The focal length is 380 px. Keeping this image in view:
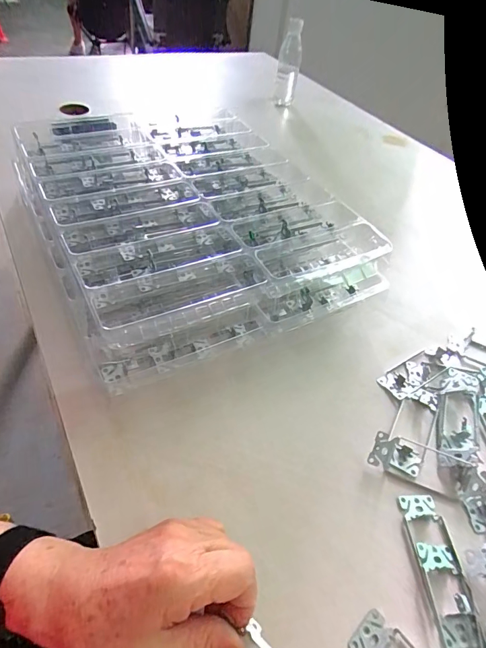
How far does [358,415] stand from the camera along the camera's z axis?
402 mm

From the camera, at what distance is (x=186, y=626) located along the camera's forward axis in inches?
9.49

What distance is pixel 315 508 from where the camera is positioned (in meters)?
0.338

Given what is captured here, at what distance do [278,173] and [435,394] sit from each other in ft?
1.209

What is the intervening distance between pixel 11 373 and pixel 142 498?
1.088 metres

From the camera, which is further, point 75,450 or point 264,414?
point 264,414

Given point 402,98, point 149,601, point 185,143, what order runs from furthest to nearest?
point 402,98 > point 185,143 > point 149,601

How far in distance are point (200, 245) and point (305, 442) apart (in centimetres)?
24.8

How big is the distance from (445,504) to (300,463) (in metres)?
0.134

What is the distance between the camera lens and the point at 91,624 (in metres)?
0.222

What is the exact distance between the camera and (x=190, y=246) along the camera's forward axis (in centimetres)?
45.0

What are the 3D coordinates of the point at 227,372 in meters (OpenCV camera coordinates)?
(-0.016, 0.050, 0.392)

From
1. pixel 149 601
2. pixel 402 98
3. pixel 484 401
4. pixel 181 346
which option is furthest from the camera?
pixel 402 98

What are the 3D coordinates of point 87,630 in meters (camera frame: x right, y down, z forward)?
(-0.090, 0.177, 0.222)

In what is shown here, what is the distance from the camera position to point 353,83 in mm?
958

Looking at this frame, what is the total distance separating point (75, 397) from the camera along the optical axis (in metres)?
0.376

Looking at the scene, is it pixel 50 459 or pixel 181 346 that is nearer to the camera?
pixel 181 346

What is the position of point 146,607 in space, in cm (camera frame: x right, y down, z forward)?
(-5.6, 16.4, 22.2)

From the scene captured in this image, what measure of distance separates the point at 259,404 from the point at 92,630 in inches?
8.63

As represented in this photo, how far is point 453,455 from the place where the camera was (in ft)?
1.203

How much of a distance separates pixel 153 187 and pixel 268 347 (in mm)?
257

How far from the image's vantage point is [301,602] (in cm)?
29.0

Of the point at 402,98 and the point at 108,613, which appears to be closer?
the point at 108,613
